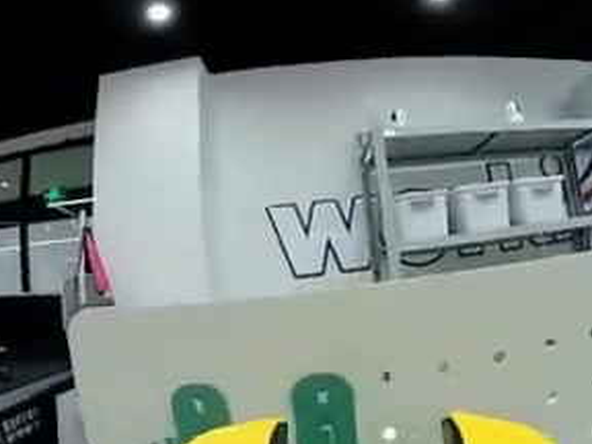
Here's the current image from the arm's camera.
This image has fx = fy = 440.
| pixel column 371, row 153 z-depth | 2.63m |
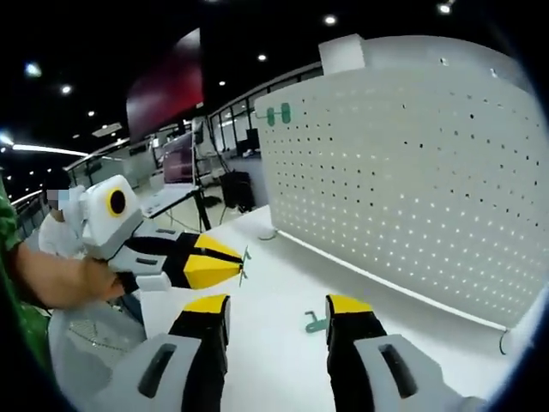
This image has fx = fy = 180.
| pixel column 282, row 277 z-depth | 0.36m |
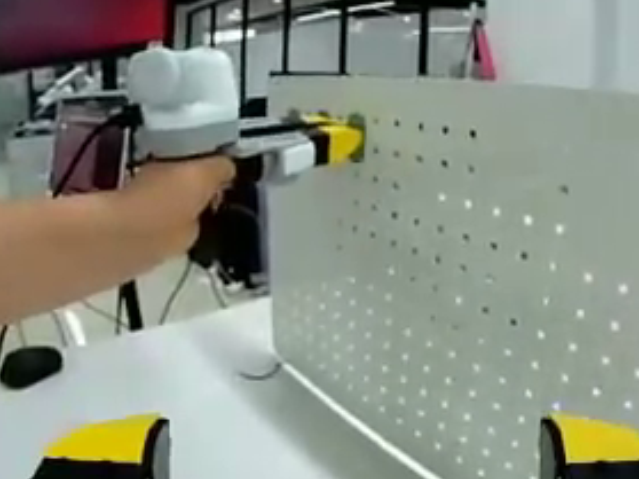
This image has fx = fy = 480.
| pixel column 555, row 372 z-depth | 0.30m |
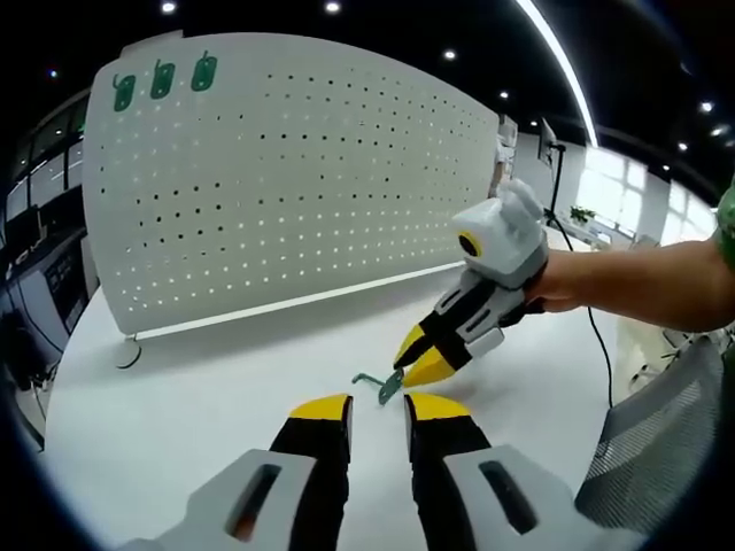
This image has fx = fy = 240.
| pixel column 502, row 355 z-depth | 0.28m |
